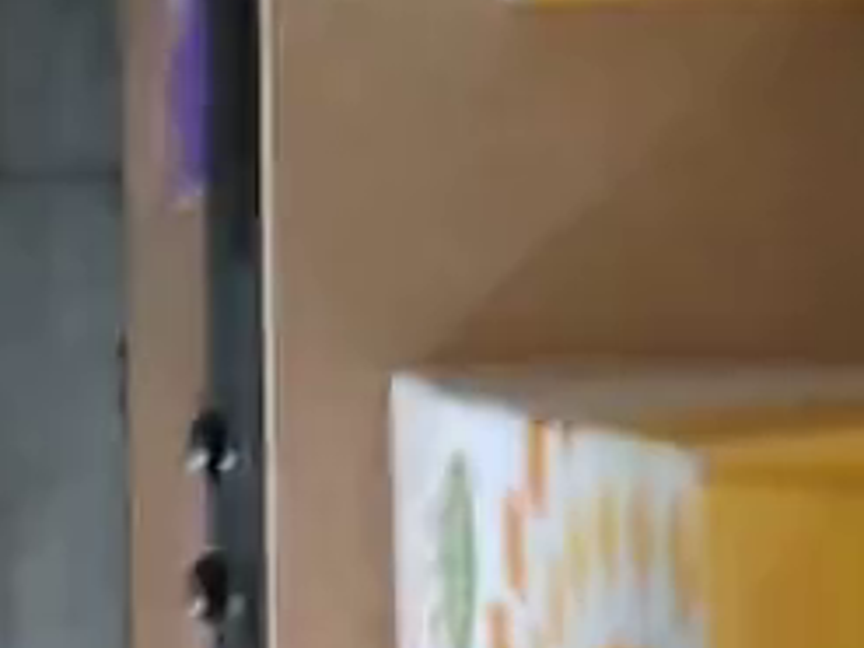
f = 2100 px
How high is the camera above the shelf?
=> About 10.0 in
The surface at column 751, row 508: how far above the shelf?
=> About 5.3 in
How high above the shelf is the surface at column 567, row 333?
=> About 0.0 in
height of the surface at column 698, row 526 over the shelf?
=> About 5.3 in
